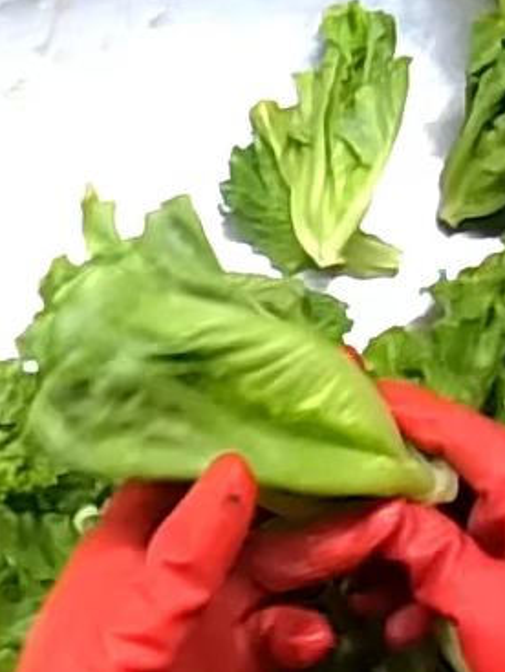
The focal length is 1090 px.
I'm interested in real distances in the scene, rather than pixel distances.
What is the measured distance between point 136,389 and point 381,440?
8.4 cm

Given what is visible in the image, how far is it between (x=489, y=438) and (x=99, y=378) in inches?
4.82

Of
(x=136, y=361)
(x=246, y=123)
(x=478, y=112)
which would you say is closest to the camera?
(x=136, y=361)

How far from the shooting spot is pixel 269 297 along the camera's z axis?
501 mm

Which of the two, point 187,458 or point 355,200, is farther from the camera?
point 355,200

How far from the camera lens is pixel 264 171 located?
52.1 centimetres

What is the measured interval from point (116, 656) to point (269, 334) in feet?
0.331

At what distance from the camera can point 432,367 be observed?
0.446 meters

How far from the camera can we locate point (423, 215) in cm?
55.0

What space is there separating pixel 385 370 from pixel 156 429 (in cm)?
18.8

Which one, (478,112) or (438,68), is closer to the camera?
(478,112)

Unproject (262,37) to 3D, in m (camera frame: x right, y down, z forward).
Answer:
(0.005, -0.153, 0.549)

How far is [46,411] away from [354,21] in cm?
29.8

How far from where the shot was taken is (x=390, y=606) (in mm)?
379

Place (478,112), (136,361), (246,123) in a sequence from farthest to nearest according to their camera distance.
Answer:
(246,123) → (478,112) → (136,361)

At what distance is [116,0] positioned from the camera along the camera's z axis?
55.4 centimetres

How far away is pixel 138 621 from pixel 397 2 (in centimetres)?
37.2

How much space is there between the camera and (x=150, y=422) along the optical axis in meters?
0.319

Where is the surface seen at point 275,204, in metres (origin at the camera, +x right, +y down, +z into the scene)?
(0.011, -0.063, 0.515)

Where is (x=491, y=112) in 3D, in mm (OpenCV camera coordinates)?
(107, -100, 478)

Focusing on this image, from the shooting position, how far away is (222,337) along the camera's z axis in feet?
1.073

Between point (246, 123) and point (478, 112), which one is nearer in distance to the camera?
point (478, 112)

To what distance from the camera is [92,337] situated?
1.031 ft
